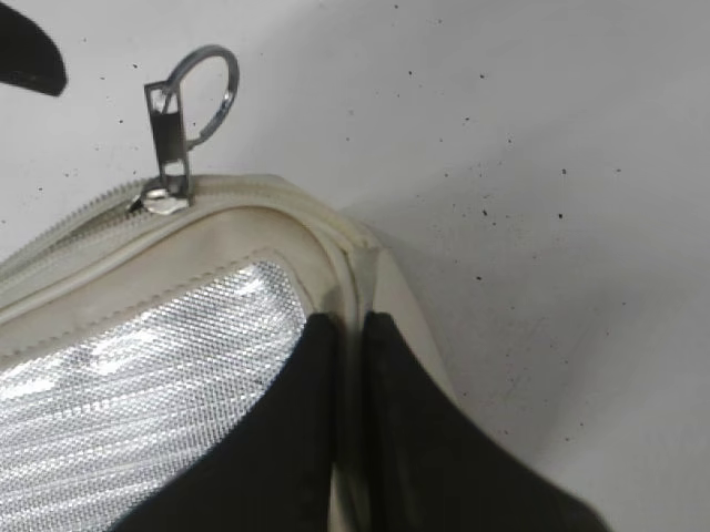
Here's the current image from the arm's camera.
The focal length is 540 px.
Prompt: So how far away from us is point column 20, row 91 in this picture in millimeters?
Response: 287 millimeters

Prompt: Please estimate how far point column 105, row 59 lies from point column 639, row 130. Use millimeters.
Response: 253 millimeters

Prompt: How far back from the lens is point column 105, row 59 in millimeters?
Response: 278 millimeters

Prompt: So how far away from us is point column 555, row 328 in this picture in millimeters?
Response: 229 millimeters

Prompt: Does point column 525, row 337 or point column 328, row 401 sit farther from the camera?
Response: point column 525, row 337

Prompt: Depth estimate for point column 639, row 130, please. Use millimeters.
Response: 226 millimeters

